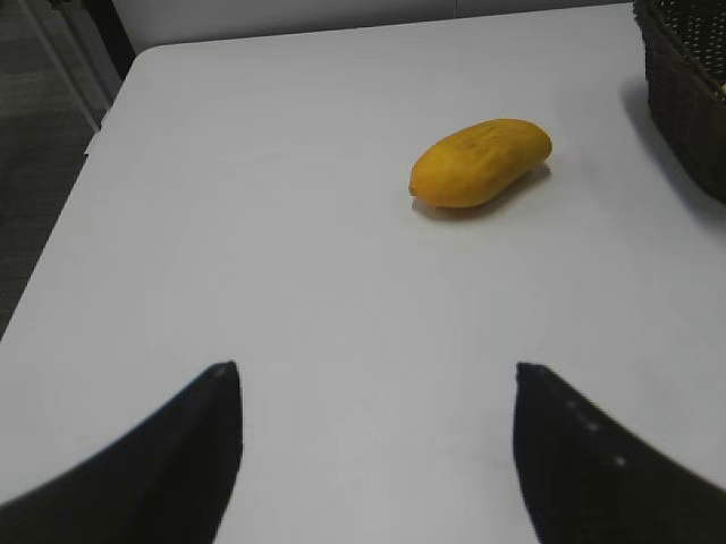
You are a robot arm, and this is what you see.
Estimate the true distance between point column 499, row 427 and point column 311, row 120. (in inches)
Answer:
13.6 inches.
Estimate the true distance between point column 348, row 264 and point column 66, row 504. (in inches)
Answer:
14.2 inches.
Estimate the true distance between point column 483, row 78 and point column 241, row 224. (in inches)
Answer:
11.8 inches.
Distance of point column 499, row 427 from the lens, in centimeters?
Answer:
33.4 centimeters.
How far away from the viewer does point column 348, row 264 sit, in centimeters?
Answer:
42.7 centimeters.
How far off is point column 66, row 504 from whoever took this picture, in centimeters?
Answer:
6.9 centimeters.
